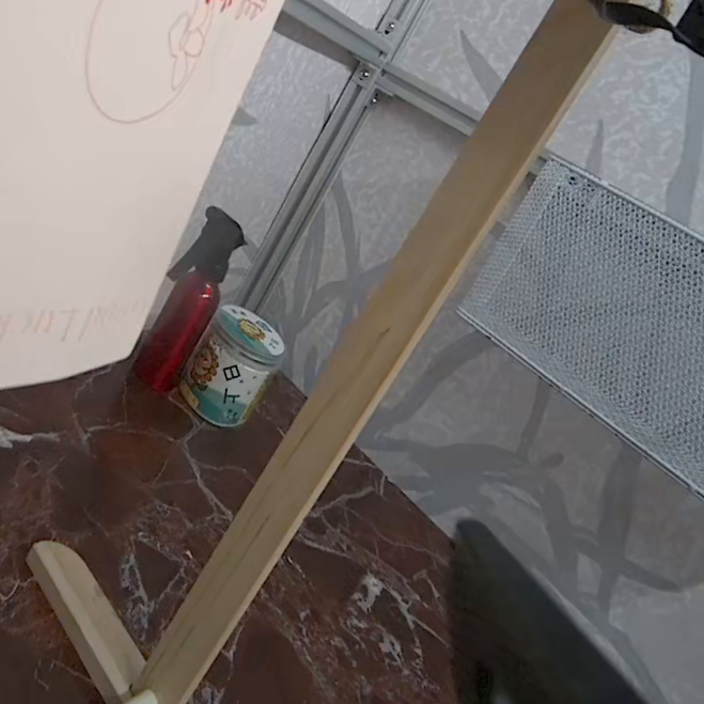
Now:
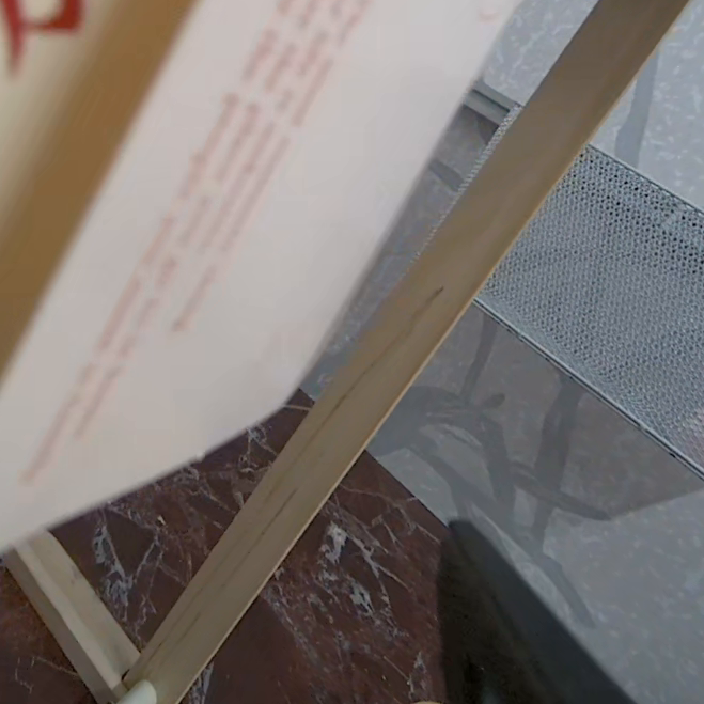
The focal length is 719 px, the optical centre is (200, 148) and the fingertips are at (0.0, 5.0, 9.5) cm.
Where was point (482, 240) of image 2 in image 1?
[420, 285]
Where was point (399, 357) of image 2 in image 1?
[352, 394]
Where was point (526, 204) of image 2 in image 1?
[458, 249]
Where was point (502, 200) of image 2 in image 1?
[434, 251]
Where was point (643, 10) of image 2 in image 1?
[548, 75]
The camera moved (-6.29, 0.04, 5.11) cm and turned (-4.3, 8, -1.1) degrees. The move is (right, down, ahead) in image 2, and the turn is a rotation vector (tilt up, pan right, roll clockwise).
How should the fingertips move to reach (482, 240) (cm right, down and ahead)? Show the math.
Match in image 1: (420, 285)
Lens distortion: small
Without the rotation = (420, 285) rotated by (4.3, -8, 1.1) degrees = (310, 229)
Shift in x = 310 - 482 = -172 px
Pixels from centre = 310 - 200 = 110 px
Depth = (focal length * move right - pixels from centre * move ahead) / shift = (719 * (-6.29) - 110 * 5.11) / (-172) = (-4522.51 - 562.1) / (-172) = -5084.61 / (-172) = 29.6 cm
Right of the camera ~ 11.6 cm
Down from the camera ~ 3.5 cm
Offset = (right, down, depth) - fingertips = (11.6, 3.5, 29.6) - (0.0, 5.0, 9.5) = (11.6, -1.5, 20.1) cm
If I closed now, would that point be between the fingertips? no
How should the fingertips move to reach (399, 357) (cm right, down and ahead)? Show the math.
Match in image 1: (352, 394)
Lens distortion: small
Without the rotation = (352, 394) rotated by (4.3, -8, 1.1) degrees = (243, 333)
Shift in x = 243 - 399 = -156 px
Pixels from centre = 243 - 200 = 43 px
Depth = (focal length * move right - pixels from centre * move ahead) / shift = (719 * (-6.29) - 43 * 5.11) / (-156) = (-4522.51 - 219.73) / (-156) = -4742.24 / (-156) = 30.4 cm
Right of the camera ~ 8.4 cm
Down from the camera ~ 8.3 cm
Offset = (right, down, depth) - fingertips = (8.4, 8.3, 30.4) - (0.0, 5.0, 9.5) = (8.4, 3.3, 20.9) cm
If I closed now, would that point be between the fingertips? no
